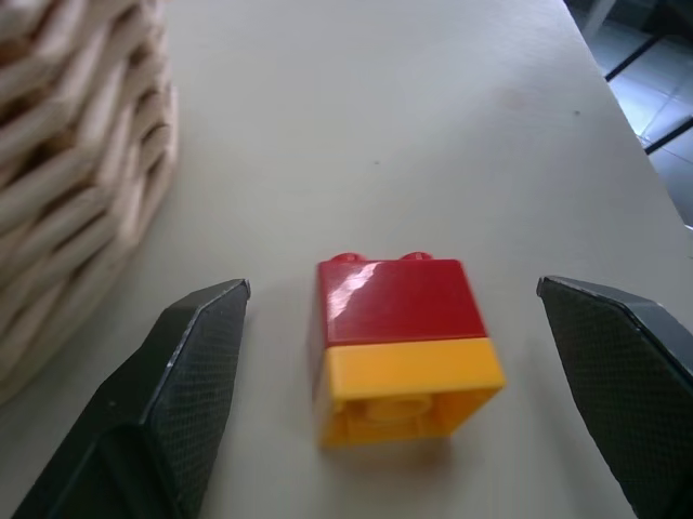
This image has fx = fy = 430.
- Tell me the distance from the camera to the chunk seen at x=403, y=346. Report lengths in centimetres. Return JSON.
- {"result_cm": 8.3}
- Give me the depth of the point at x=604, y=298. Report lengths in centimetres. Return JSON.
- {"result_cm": 8.1}
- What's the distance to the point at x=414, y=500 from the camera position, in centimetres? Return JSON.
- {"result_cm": 9.1}
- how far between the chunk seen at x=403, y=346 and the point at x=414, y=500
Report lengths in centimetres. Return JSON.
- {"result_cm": 3.6}
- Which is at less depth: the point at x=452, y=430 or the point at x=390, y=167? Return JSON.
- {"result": "point at x=452, y=430"}
